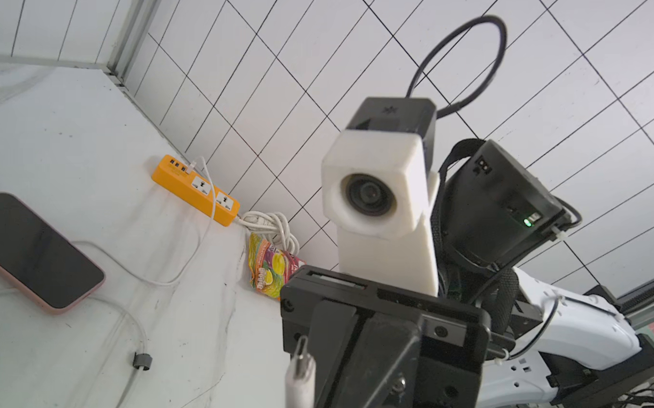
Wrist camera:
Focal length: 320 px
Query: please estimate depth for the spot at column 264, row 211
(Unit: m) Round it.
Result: Depth: 0.73 m.
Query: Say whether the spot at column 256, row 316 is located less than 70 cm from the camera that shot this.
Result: Yes
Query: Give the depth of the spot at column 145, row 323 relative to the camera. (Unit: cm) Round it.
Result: Looks like 39 cm.
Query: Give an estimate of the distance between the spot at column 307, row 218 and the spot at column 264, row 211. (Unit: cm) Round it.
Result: It's about 10 cm.
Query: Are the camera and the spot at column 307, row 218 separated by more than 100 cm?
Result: No
